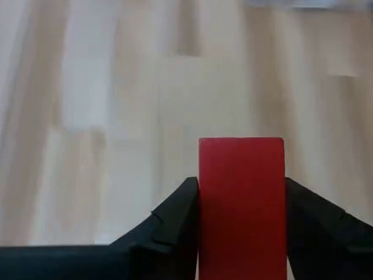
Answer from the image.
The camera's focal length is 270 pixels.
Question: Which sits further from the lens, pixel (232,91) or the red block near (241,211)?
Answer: pixel (232,91)

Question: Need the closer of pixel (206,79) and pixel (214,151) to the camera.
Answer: pixel (214,151)

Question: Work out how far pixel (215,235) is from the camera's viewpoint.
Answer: 0.090 m

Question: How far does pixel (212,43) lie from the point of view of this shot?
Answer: 0.292 m

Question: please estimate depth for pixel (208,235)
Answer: 0.090 m

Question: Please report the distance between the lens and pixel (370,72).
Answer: 0.296 m

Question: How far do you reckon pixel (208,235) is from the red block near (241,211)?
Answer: 0.014 m

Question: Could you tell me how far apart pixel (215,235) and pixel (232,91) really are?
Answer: 0.201 m

